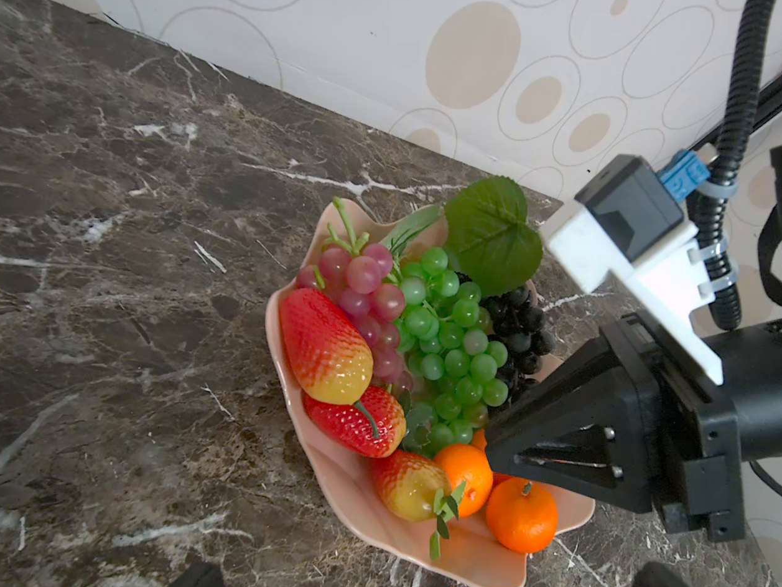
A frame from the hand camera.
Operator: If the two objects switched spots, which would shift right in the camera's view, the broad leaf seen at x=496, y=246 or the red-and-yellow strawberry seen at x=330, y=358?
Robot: the red-and-yellow strawberry
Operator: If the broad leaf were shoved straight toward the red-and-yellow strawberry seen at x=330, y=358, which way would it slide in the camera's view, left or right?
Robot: left
